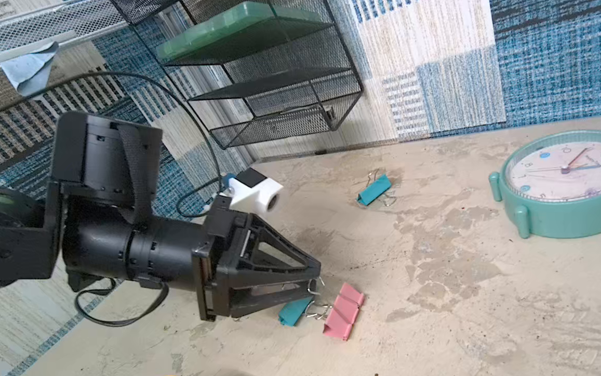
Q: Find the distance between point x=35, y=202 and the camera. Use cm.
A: about 30.6 centimetres
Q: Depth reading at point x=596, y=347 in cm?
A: about 20.5 centimetres
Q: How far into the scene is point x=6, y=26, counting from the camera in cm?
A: about 66.1 centimetres
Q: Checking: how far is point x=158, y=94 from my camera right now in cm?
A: about 85.7 centimetres
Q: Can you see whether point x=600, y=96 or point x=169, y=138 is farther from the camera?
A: point x=169, y=138
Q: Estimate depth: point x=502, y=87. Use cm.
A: about 50.8 centimetres
